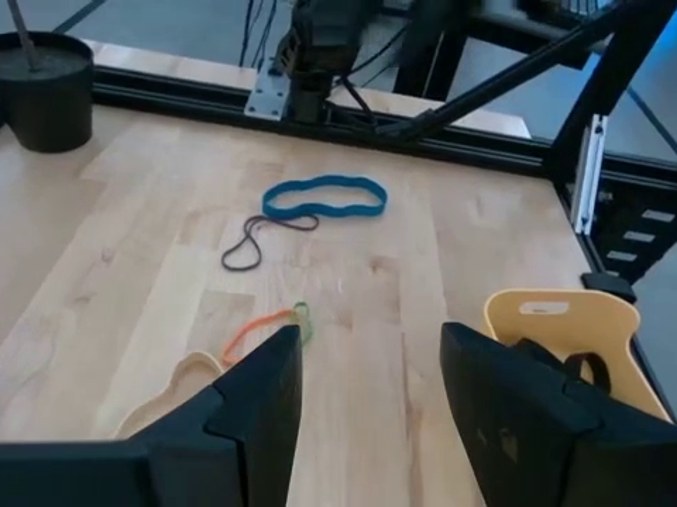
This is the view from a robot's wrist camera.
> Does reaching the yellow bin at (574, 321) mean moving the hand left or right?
Right.
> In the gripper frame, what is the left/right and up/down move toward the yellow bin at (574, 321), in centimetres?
Right 20.7 cm, down 13.3 cm.
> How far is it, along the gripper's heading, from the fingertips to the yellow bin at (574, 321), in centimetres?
26.0 cm.
